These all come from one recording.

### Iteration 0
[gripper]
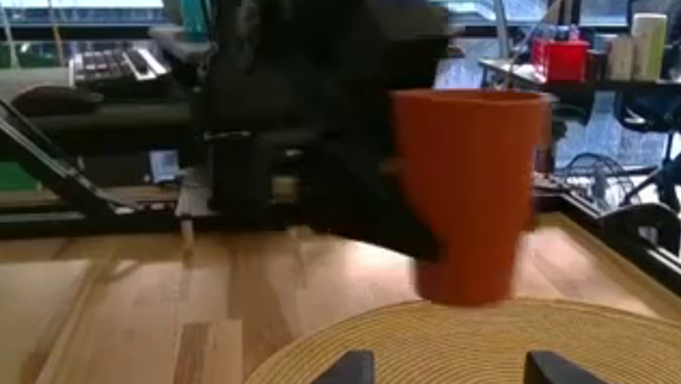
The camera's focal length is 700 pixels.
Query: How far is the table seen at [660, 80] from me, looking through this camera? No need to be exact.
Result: roughly 2.4 m
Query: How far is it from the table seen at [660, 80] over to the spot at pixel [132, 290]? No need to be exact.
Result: roughly 2.2 m

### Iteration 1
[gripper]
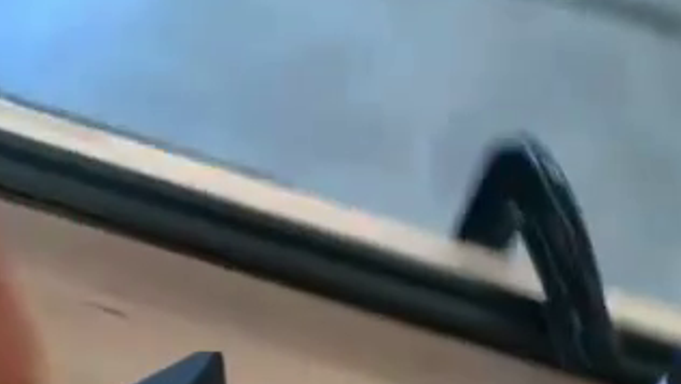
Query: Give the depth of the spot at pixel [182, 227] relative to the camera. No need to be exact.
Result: roughly 0.3 m
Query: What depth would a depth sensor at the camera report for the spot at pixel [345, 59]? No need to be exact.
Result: roughly 1.4 m

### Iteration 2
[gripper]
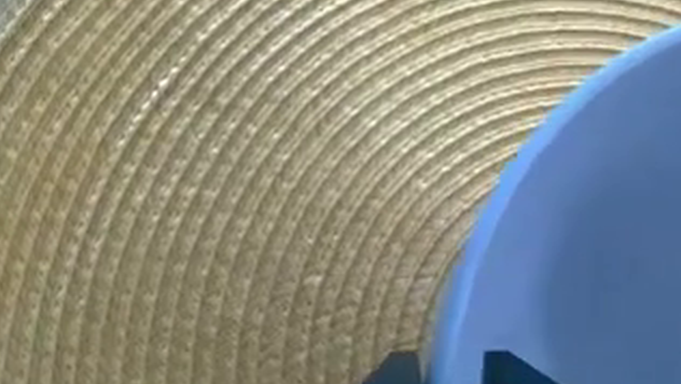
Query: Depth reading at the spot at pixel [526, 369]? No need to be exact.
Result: roughly 0.1 m
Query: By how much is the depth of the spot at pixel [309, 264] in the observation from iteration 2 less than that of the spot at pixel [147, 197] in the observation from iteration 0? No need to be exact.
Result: 0.6 m
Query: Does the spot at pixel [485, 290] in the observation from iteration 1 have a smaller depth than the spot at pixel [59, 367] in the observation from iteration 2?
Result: no
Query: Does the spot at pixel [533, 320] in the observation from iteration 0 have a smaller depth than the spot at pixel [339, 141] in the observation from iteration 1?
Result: yes
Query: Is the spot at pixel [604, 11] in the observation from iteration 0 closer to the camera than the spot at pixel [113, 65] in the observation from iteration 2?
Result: no
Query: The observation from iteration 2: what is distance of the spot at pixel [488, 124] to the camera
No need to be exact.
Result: roughly 0.2 m
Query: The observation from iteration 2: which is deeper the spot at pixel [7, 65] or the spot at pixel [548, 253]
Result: the spot at pixel [7, 65]
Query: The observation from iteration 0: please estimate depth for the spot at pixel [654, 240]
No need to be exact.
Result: roughly 0.7 m
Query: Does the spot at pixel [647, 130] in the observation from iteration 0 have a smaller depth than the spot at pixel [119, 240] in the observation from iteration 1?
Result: no
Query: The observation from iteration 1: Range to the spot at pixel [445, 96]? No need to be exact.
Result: roughly 1.4 m
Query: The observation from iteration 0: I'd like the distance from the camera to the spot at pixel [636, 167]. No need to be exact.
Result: roughly 3.5 m
